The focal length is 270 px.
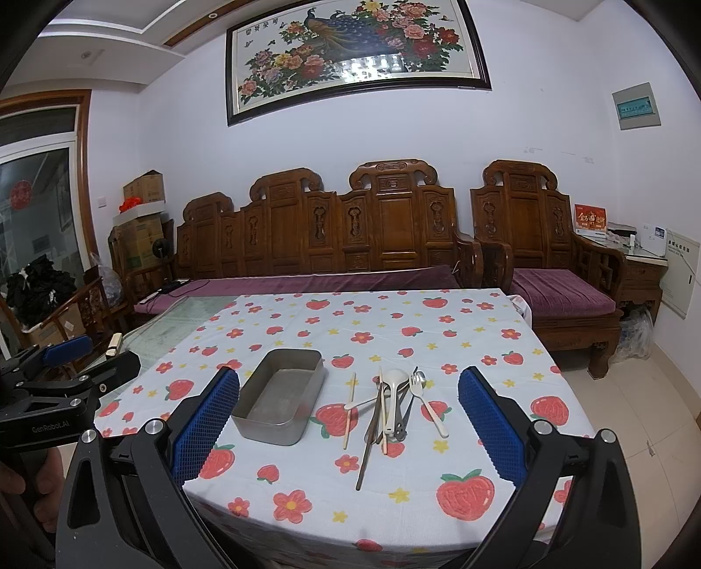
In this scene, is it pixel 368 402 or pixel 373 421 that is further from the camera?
pixel 368 402

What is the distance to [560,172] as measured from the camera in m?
1.189

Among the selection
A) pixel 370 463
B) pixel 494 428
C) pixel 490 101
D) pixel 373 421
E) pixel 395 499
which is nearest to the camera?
pixel 494 428

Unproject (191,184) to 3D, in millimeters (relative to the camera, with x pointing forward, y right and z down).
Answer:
(1797, -1288, -906)

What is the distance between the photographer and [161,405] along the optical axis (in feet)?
1.495

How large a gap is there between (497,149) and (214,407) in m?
1.778

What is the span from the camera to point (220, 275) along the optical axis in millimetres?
1841

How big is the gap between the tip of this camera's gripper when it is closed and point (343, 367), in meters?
0.457

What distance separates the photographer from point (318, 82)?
133.8cm

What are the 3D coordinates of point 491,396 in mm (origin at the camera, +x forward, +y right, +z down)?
(88, 54, 39)

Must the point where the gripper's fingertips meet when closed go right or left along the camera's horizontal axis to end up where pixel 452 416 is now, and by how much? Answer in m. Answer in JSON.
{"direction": "right", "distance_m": 0.173}

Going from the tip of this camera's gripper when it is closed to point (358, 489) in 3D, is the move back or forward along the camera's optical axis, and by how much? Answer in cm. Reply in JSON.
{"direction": "forward", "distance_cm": 16.5}

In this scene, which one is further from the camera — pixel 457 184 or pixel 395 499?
pixel 457 184

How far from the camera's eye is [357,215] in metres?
1.560

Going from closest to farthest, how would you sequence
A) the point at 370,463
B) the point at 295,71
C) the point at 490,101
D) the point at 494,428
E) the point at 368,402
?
the point at 494,428
the point at 370,463
the point at 368,402
the point at 490,101
the point at 295,71

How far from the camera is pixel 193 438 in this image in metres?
0.071

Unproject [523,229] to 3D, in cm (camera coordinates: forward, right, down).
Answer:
(132.3, 103.4, -39.0)

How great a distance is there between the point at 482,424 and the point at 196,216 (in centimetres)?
225.8

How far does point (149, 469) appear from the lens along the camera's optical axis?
0.047m

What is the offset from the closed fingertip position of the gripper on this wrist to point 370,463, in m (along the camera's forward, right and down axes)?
(0.206, 0.030, 0.207)

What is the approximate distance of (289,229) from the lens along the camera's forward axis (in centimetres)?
167.0

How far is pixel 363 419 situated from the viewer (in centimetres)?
42.0

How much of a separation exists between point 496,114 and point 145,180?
2.685 metres

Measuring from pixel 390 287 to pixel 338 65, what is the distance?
1467 millimetres

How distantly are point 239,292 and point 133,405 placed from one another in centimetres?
106.3

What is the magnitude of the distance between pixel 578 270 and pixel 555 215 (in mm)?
362
